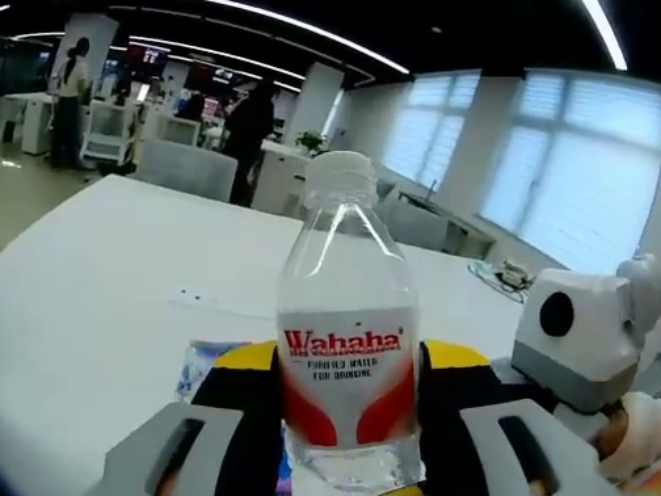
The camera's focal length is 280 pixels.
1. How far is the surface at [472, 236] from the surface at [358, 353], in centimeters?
239cm.
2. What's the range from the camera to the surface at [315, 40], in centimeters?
410cm.
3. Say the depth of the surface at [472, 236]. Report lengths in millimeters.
2145mm.
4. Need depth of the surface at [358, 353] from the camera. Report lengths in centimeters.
8cm.
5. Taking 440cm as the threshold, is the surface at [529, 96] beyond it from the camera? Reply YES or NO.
NO.
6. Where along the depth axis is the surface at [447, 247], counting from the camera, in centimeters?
215cm.
